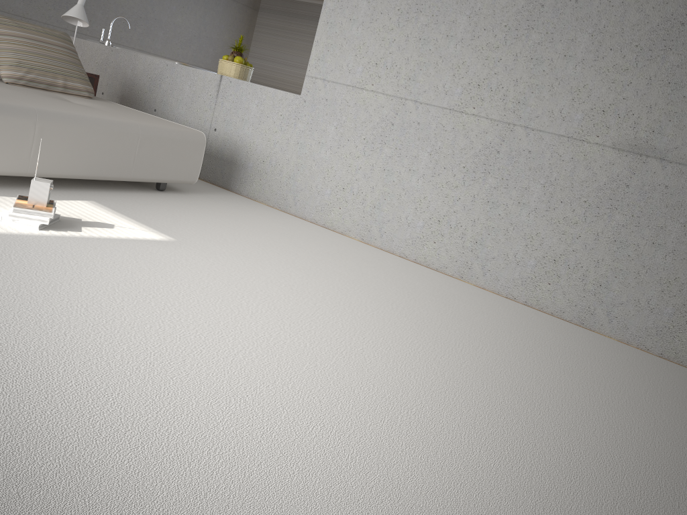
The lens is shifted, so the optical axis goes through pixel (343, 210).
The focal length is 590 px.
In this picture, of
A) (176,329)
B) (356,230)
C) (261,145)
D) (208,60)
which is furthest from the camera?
(208,60)

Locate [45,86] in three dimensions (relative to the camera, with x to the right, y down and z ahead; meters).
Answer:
(-2.40, -1.00, 4.78)

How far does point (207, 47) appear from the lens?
386 inches

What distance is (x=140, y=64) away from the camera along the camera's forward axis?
20.2 feet

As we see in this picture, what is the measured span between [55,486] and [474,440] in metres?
1.31

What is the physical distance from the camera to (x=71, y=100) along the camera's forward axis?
15.4ft

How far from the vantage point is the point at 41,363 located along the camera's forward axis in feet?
5.89

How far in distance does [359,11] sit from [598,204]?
2395mm

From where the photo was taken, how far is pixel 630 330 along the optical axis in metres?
3.81

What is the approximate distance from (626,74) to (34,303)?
141 inches

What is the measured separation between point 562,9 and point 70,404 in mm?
3769

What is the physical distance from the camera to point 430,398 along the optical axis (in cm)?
226

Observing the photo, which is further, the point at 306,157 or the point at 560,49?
the point at 306,157

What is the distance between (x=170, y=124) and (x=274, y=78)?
5.83 metres

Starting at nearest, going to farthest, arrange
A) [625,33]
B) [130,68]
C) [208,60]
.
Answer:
[625,33] → [130,68] → [208,60]

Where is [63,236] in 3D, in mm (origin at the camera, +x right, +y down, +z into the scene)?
(-1422, 134, 3010)

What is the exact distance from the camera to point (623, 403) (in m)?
2.75

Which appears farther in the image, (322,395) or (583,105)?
(583,105)

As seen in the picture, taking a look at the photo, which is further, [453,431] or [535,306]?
[535,306]

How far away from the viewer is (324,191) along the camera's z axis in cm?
499

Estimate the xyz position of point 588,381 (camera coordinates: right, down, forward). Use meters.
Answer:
(1.20, 0.84, 2.92)

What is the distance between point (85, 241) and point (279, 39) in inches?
312

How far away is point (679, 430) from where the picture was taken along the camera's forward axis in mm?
2604
